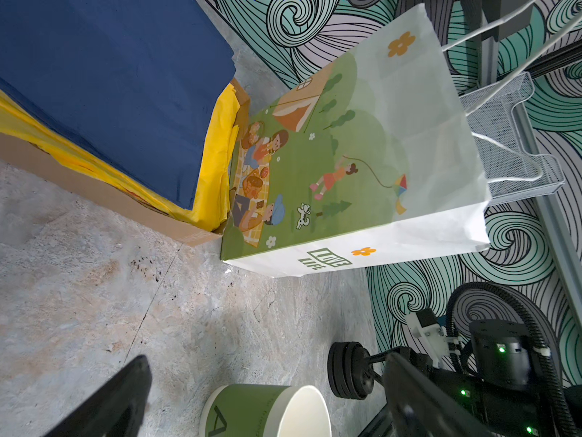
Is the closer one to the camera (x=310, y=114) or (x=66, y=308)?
(x=66, y=308)

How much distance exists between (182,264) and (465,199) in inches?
10.37

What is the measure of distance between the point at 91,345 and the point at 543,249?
0.858 meters

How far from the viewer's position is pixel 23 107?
0.433 ft

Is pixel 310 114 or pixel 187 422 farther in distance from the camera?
pixel 310 114

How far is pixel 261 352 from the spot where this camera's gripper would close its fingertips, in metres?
0.269

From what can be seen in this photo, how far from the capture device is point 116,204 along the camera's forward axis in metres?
0.198

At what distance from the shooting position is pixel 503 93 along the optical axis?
25.05 inches

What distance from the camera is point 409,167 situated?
0.213m

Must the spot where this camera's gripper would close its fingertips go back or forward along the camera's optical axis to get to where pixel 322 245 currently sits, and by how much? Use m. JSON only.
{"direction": "forward", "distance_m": 0.157}

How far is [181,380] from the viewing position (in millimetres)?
234

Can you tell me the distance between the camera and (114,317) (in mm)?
198

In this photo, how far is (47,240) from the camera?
0.568 ft

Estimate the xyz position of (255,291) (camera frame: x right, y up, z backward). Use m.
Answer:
(-0.052, -0.099, -0.348)

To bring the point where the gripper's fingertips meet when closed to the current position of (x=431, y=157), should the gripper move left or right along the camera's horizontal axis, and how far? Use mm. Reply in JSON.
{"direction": "right", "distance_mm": 119}

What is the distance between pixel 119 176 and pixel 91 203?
57mm

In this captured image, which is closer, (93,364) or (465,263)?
(93,364)

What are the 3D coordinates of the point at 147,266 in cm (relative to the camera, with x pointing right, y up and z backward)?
(-14.4, -4.5, -23.2)

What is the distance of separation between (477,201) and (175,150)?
0.849ft

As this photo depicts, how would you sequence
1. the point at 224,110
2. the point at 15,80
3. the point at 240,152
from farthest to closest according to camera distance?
the point at 240,152 > the point at 224,110 > the point at 15,80

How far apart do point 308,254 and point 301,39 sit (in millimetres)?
492

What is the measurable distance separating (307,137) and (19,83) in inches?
9.56

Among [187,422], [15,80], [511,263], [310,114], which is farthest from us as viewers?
[511,263]

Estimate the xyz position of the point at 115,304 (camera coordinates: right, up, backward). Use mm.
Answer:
(-156, -72, -201)

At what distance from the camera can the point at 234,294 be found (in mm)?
315

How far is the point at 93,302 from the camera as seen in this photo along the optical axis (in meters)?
0.189

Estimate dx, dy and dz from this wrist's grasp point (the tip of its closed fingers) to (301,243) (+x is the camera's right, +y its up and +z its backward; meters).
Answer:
(0.019, 0.029, -0.158)
